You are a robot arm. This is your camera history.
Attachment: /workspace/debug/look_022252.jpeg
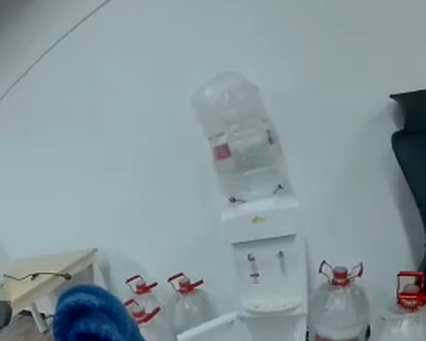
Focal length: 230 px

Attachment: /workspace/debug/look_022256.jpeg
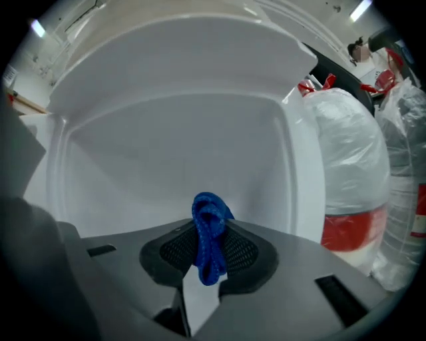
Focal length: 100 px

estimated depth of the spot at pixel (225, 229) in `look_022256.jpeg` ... 9 centimeters
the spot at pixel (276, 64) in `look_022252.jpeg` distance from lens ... 118 centimeters
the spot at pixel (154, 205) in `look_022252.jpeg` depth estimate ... 130 centimeters
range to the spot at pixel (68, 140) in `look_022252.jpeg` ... 136 centimeters
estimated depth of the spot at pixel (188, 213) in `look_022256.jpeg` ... 21 centimeters
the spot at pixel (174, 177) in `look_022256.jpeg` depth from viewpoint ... 21 centimeters
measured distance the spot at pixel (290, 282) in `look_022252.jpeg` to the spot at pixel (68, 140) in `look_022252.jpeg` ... 147 centimeters
